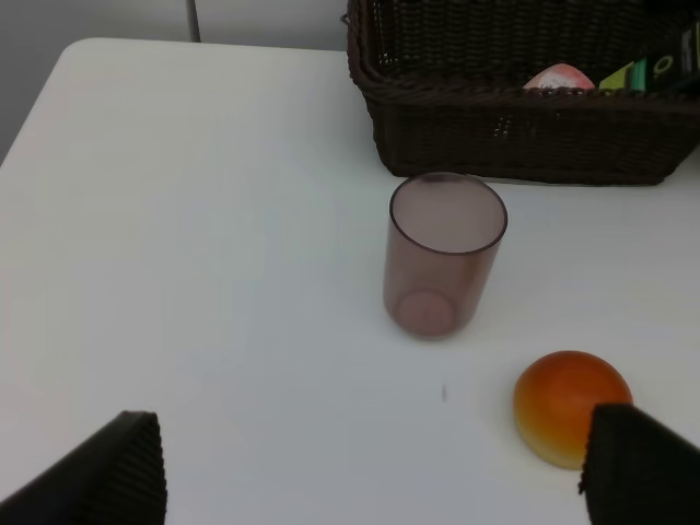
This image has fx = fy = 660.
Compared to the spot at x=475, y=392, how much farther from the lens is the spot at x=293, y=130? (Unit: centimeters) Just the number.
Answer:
16.4
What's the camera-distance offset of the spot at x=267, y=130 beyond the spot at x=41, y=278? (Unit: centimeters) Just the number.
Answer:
11.9
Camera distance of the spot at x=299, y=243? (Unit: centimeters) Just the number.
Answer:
51.0
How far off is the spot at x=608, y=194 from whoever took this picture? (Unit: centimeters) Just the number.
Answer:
56.2
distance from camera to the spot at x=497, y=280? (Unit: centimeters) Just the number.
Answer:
49.5
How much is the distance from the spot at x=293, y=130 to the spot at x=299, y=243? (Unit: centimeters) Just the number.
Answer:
13.6
